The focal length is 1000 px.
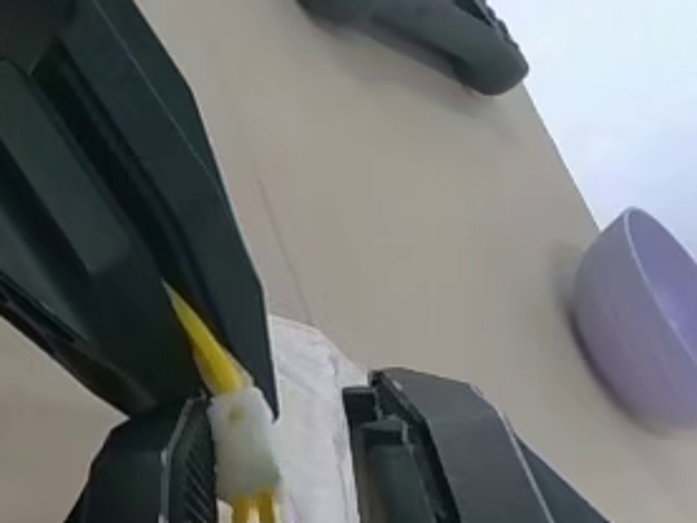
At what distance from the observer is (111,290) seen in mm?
108

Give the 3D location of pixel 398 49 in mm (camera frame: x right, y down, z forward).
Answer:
(26, -116, 560)

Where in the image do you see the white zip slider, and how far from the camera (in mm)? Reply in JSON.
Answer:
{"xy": [242, 453], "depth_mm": 104}

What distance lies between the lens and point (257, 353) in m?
0.119

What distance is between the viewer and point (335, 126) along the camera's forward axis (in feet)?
1.457

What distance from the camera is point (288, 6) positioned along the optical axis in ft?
1.568

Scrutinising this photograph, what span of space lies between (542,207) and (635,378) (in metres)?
0.143

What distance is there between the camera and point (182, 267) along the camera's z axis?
0.113 metres

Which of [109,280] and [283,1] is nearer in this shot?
[109,280]

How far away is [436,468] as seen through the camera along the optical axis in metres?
0.074

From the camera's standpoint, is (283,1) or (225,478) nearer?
(225,478)

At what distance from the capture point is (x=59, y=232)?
10.5cm

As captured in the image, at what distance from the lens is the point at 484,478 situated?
0.072m

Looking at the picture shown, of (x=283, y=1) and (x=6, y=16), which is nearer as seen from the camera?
(x=6, y=16)

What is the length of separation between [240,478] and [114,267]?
0.089 ft

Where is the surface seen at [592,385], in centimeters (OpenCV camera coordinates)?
(11.9, 6.2, 50.8)

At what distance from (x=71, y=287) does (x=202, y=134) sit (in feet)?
0.083
